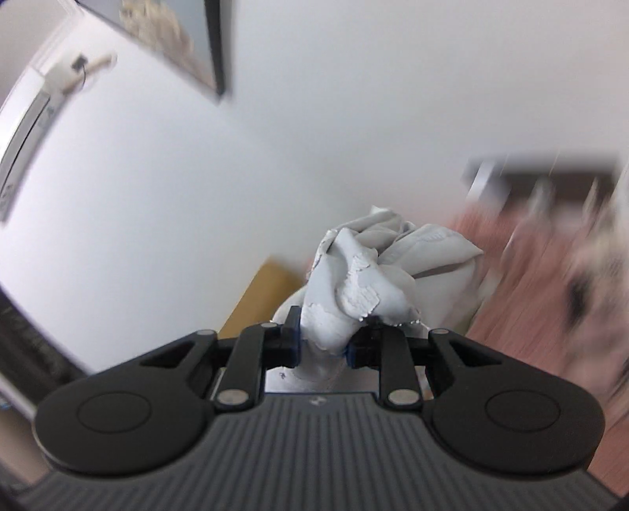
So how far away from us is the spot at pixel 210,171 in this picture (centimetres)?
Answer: About 119.5 centimetres
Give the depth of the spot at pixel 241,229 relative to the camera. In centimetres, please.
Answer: About 127.4 centimetres
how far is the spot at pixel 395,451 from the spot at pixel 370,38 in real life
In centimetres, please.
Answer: About 46.0 centimetres
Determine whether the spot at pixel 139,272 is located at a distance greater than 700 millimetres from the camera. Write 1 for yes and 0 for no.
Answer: 1
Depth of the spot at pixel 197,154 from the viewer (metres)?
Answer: About 1.163 metres
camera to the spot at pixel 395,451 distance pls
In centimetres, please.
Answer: About 4.1 centimetres
